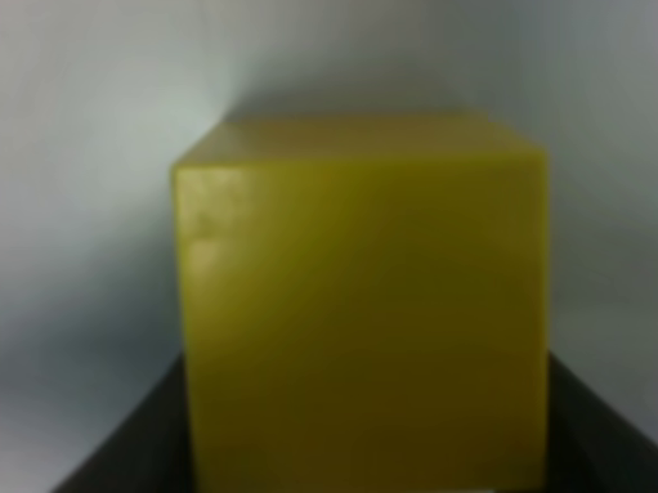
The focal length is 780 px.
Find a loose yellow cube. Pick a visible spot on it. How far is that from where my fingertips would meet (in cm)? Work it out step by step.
Where the fingertips would meet: pixel (342, 380), depth ≈ 12.0 cm
Loose yellow cube: pixel (362, 300), depth ≈ 9.2 cm
Forward = object depth - fingertip depth = 9.2 - 12.0 = -2.8 cm
Right of the fingertips ≈ 0.2 cm
Down from the fingertips ≈ -1.6 cm
Total distance = sqrt(forward^2 + right^2 + down^2) = sqrt((-2.8)^2 + 0.2^2 + (-1.6)^2) = 3.2 cm
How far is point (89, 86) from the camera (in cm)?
11.9
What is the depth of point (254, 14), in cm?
11.7
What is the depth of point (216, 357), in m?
0.093
